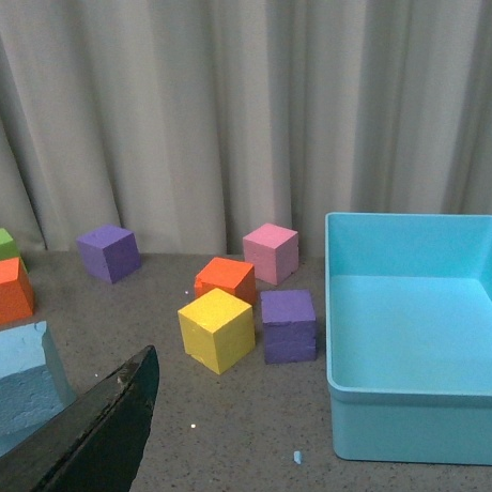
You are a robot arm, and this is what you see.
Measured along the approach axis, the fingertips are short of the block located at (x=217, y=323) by 0.283 m.
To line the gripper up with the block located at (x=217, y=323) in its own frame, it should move 0.086 m to the left and 0.214 m down.
